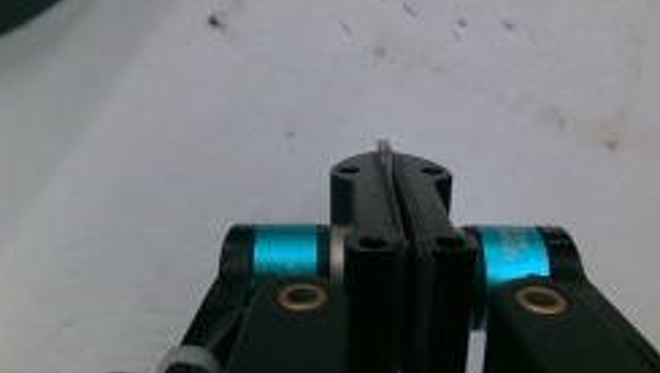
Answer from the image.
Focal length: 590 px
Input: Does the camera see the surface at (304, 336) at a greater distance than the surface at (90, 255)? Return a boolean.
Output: false
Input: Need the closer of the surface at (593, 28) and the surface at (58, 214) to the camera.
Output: surface at (58, 214)
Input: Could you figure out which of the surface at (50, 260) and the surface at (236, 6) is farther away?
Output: surface at (236, 6)
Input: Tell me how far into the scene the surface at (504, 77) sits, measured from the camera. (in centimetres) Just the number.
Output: 17.1
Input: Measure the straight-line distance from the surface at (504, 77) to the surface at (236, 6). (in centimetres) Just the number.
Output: 8.3
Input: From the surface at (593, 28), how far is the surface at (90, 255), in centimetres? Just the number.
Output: 15.8
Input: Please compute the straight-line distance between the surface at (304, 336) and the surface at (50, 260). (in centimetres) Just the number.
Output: 10.6
